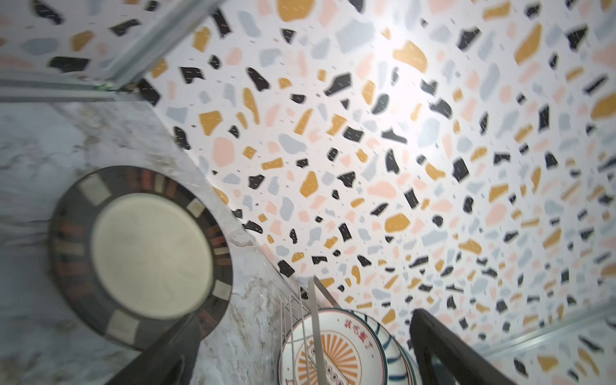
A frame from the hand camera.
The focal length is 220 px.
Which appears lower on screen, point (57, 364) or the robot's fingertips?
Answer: point (57, 364)
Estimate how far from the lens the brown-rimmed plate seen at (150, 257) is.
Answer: 26.9 cm
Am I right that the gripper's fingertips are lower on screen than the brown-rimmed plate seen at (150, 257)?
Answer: yes
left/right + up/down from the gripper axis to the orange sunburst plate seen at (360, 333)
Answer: 10.6 cm right, 28.8 cm down
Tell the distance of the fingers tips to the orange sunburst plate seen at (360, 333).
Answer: 36.1 cm
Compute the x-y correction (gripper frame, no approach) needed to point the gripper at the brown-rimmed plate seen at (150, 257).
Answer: 19.0 cm left, 8.9 cm down
